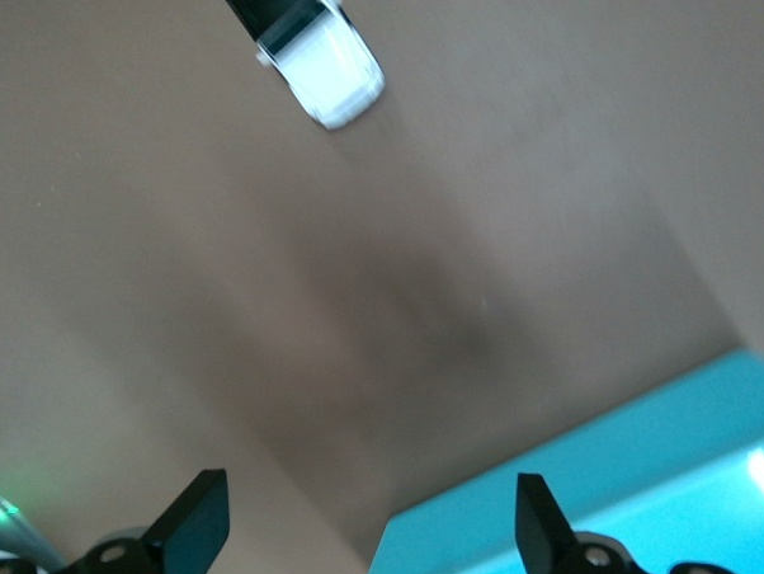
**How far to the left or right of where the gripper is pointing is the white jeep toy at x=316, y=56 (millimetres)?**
40 millimetres left

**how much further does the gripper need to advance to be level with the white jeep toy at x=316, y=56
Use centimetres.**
~13.3 centimetres

